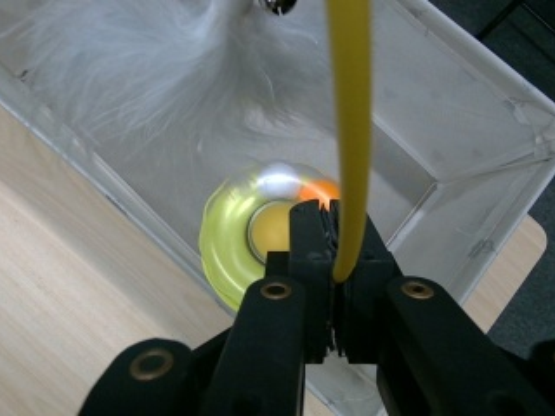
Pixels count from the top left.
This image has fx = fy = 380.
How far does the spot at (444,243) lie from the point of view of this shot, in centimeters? 33.9cm
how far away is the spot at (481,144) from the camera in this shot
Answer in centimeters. 36.8cm
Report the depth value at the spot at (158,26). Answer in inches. 17.7in
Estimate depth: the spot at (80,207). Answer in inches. 17.0in
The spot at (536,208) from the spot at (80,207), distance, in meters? 1.282m
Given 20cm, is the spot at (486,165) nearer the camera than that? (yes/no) No
